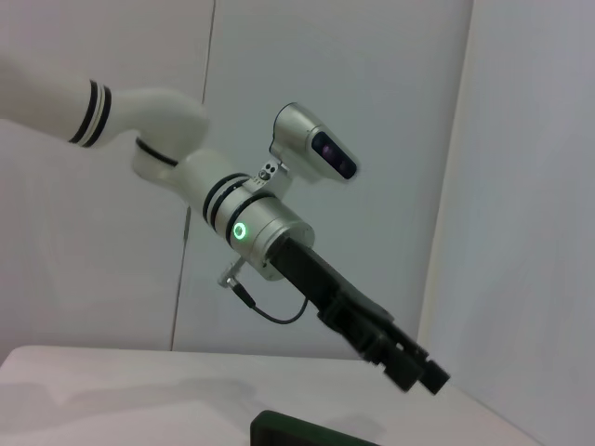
**Is point [333, 385] nearer to the point the photo was taken from than point [431, 81]? (yes/no)**
Yes

**Is point [109, 162] nearer to the point the photo was taken from than point [566, 346]? (yes/no)**
No

**How far is point [85, 269] from where the picture was taken in cm?**
72.1 centimeters.

**Range to point [566, 20] in cm?**
About 66.4 centimeters.

**Say how far point [566, 20] is from point [109, 162]. (Unit: cm)**
Straight line: 57.6 centimeters.

**How far away from the viewer does point [86, 20] sit in cm?**
It's 68.2 centimeters away.

